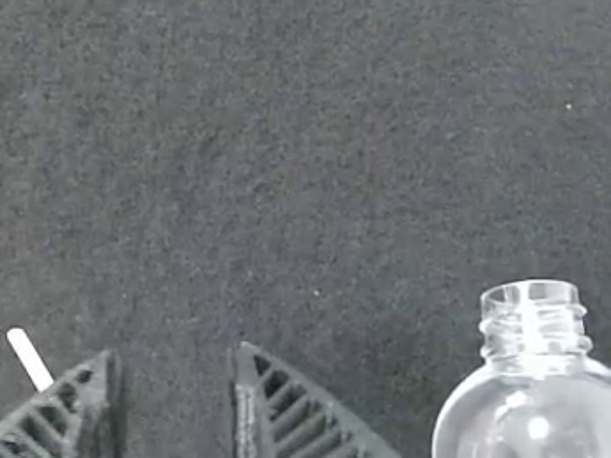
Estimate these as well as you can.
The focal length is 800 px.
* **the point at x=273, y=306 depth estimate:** 18 centimeters.
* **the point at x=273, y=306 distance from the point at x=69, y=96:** 7 centimeters.
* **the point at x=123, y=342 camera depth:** 17 centimeters.
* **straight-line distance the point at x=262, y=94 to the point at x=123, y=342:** 7 centimeters.
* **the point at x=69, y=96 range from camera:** 19 centimeters.
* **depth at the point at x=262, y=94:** 20 centimeters.
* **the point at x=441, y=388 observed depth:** 18 centimeters.
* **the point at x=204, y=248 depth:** 18 centimeters.
